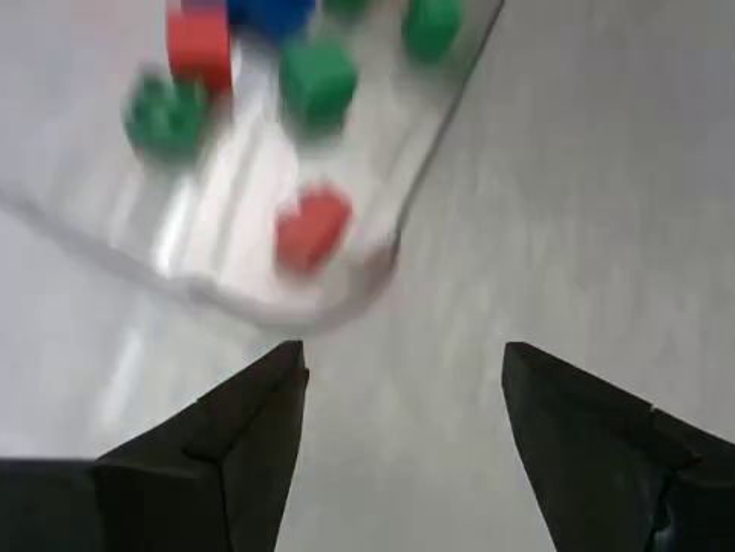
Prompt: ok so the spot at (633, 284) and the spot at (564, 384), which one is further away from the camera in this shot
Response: The spot at (633, 284).

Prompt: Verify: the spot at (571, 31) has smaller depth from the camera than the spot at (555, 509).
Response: No.

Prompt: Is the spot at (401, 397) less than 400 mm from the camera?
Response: Yes.

